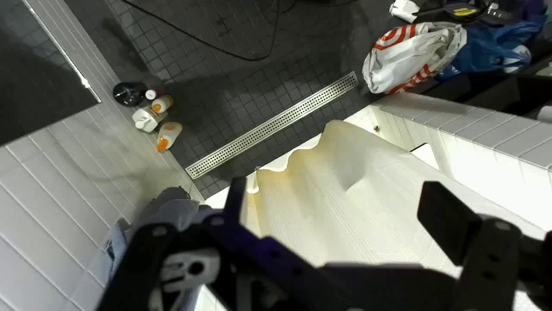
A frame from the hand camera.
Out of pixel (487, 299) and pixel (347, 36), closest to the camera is pixel (487, 299).
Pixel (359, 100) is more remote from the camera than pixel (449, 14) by 24 cm.
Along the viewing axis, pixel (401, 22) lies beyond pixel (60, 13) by 30 cm.
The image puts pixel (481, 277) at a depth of 8 cm.
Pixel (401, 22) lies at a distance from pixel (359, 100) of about 39 cm.
